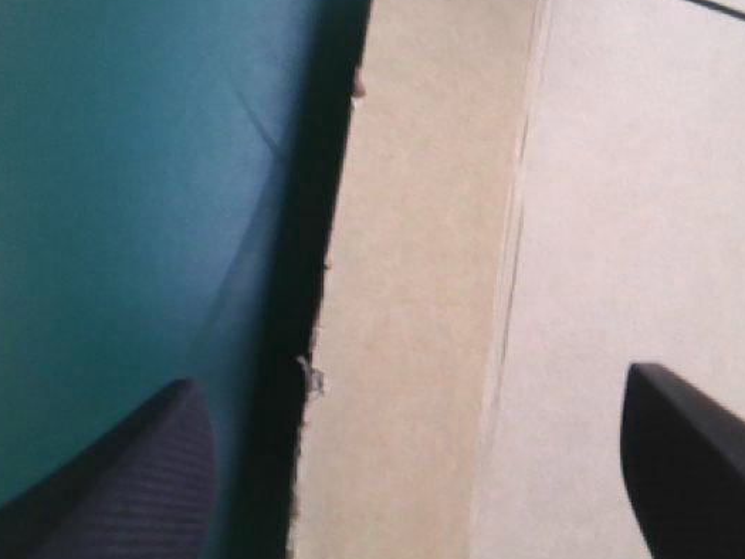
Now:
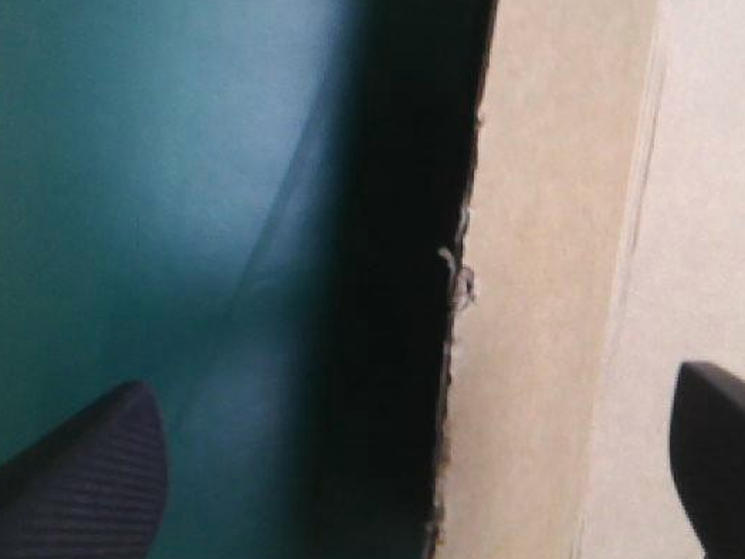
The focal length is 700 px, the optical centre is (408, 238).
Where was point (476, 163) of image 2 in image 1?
[322, 296]
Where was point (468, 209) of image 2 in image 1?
[318, 328]
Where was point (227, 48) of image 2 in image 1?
[171, 210]
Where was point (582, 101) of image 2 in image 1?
[430, 247]
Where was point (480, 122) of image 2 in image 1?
[327, 267]
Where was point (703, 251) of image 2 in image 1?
[565, 361]
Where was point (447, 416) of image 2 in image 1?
[297, 480]
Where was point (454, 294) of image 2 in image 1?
[308, 389]
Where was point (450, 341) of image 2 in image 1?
[302, 424]
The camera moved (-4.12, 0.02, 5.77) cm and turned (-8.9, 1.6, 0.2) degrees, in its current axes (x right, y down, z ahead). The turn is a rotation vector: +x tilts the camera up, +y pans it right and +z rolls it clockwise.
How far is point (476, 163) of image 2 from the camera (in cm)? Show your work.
Same point in image 1: (322, 296)
Lens distortion: small
Corrected for the turn = (322, 296) rotated by (8.9, -1.6, -0.2) degrees = (302, 187)
Parallax in x = 302 - 476 = -174 px
Pixels from centre = 302 - 408 = -106 px
Depth = (focal length × move right - pixels from centre × move ahead) / parallax = (700 × (-4.12) - (-106) × 5.77) / (-174) = (-2884 - (-611.62)) / (-174) = -2272.38 / (-174) = 13.1 cm
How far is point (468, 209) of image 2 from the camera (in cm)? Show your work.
Same point in image 1: (318, 328)
Lens distortion: small
Corrected for the turn = (318, 328) rotated by (8.9, -1.6, -0.2) degrees = (299, 219)
Parallax in x = 299 - 468 = -169 px
Pixels from centre = 299 - 408 = -109 px
Depth = (focal length × move right - pixels from centre × move ahead) / parallax = (700 × (-4.12) - (-109) × 5.77) / (-169) = (-2884 - (-628.93)) / (-169) = -2255.07 / (-169) = 13.3 cm
